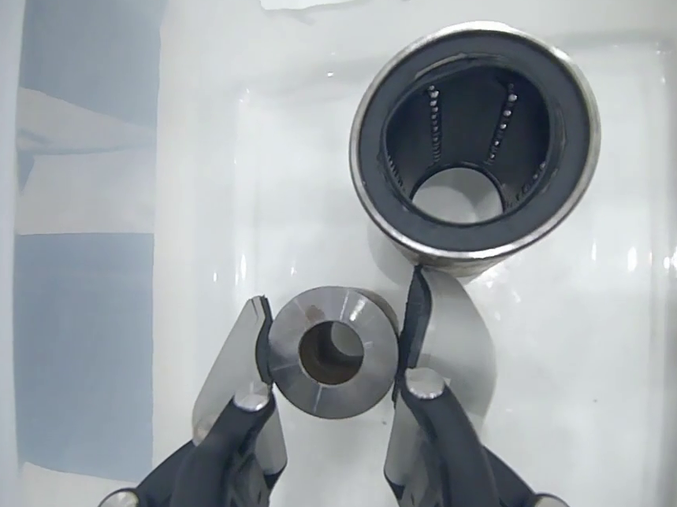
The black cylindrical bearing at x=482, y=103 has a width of 2.0 inches.
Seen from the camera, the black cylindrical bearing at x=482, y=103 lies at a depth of 3.5 inches.
